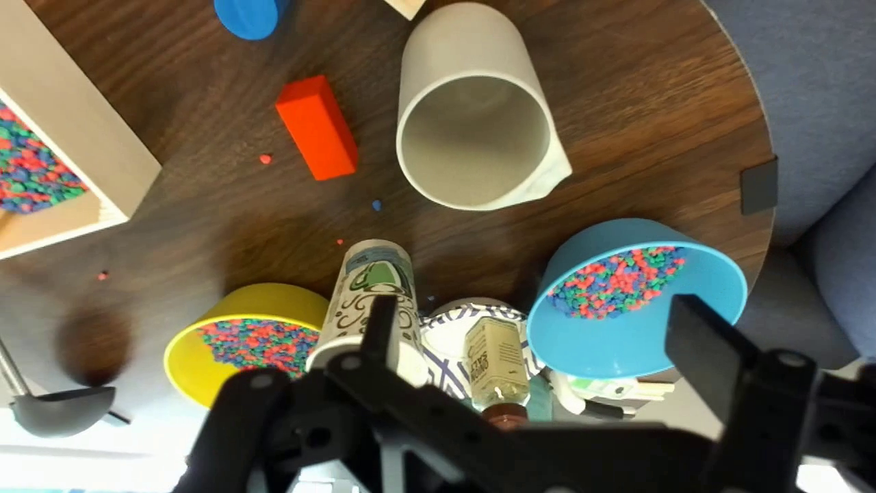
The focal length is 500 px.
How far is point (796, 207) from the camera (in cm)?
97.8
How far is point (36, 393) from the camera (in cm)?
59.5
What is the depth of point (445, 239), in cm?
42.9
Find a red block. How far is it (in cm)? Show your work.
Position in the image: (308, 108)
Edge pixels: (296, 82), (339, 175)
Size in the image = √((339 - 296)² + (175 - 82)²) = 102 px
Physical size ≈ 6.5 cm
Distance from the camera = focal length × physical size / size in the image = 500 × 6.5 / 102 = 31.9 cm
